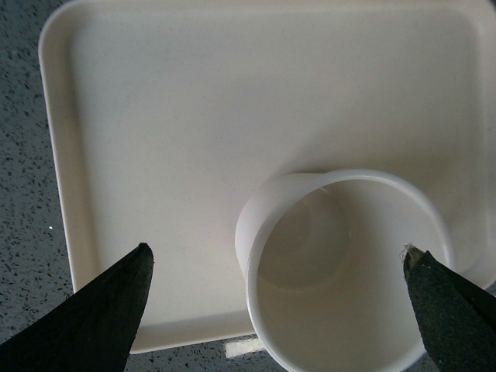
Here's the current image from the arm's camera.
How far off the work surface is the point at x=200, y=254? Approx. 0 mm
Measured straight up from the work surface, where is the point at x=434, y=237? Approx. 88 mm
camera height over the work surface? Approx. 211 mm
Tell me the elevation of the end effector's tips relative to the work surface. Approx. 112 mm
